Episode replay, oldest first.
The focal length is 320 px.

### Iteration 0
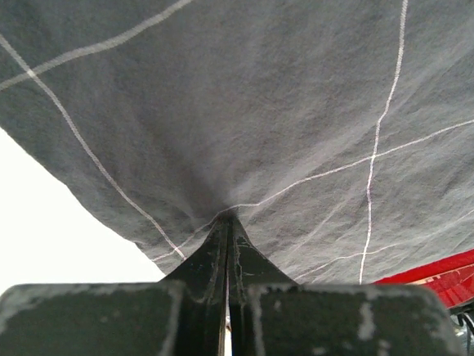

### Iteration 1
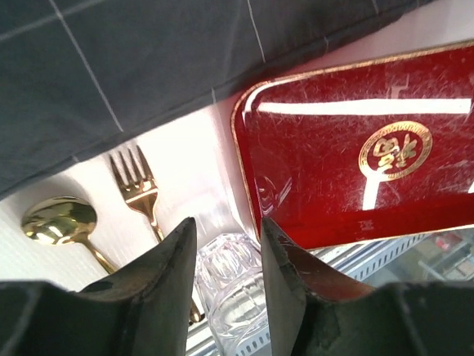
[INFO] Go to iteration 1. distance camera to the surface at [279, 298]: 8.9 centimeters
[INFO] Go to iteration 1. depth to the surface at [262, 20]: 19.2 centimeters
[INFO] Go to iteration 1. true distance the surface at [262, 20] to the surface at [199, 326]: 28.9 centimeters
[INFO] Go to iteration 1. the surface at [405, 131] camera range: 24.2 centimeters
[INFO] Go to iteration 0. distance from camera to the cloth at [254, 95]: 9.6 centimeters
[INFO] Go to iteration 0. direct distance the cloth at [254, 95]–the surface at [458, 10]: 6.4 centimeters
